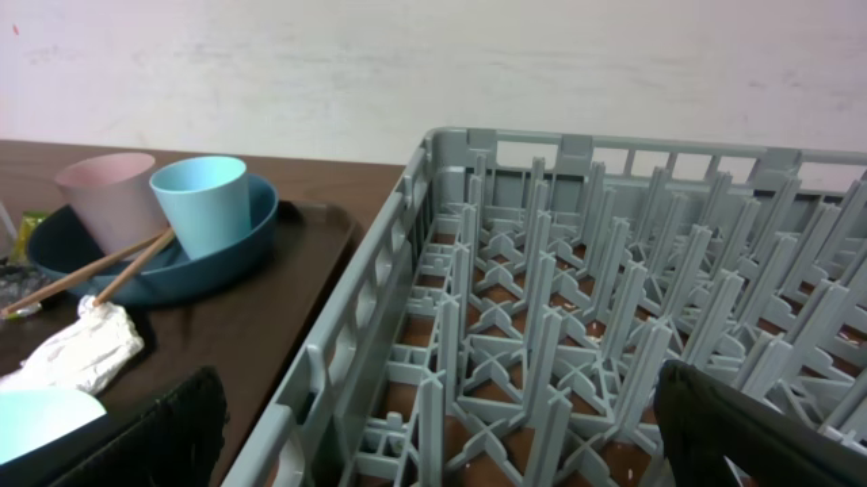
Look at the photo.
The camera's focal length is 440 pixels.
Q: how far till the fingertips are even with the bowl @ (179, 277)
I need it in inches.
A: 8.8
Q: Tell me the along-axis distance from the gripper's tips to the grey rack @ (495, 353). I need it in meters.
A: 0.175
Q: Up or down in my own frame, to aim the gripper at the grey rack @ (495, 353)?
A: down
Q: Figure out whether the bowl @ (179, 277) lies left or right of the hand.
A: left
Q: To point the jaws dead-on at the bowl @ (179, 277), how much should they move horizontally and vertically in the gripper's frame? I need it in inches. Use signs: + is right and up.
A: (-7.7, -3.7)
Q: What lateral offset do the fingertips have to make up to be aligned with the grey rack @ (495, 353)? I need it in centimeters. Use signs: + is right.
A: 4.4
